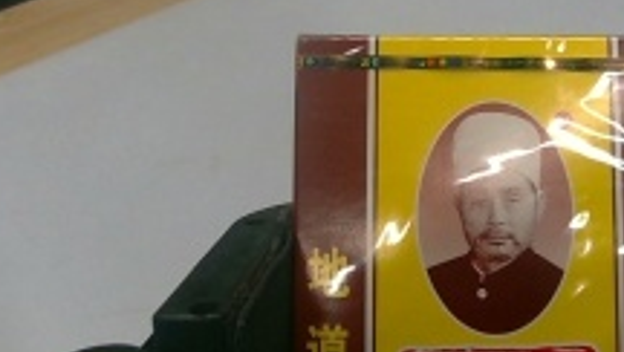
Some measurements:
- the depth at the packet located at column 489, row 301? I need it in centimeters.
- The depth is 8.3 centimeters.
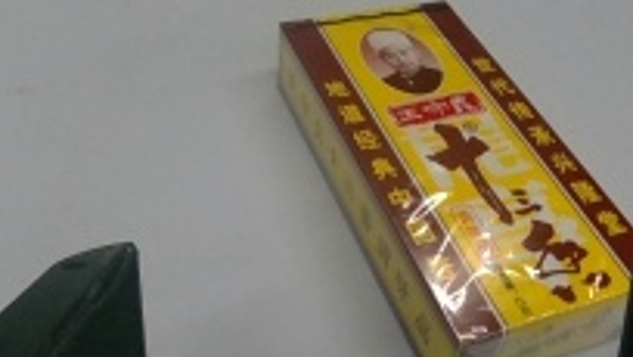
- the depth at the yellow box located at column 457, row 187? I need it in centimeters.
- The depth is 16.8 centimeters.
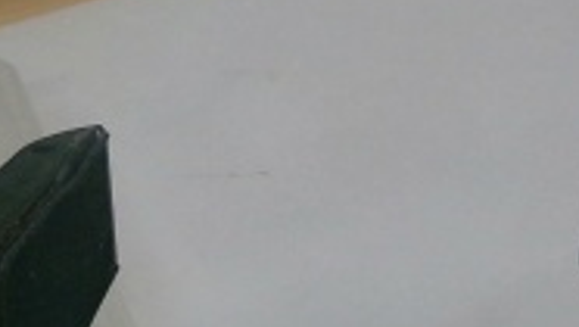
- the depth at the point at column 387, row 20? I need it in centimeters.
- The depth is 38.4 centimeters.
